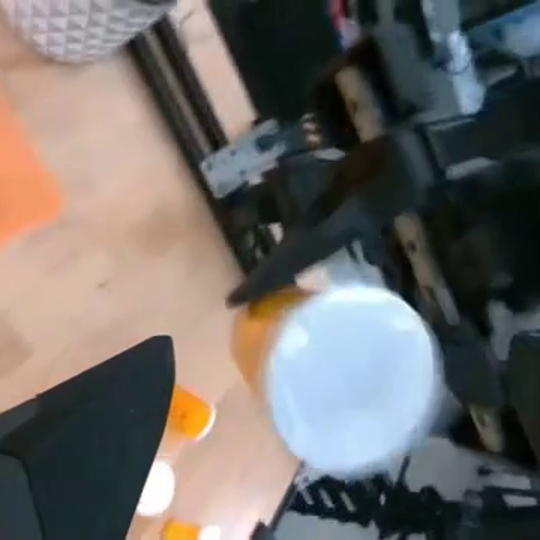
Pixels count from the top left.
How much must you move, and which ways, to put your fingers on the white cap near 351,375?
0.2 cm to the right / 0.7 cm down / 0.4 cm forward
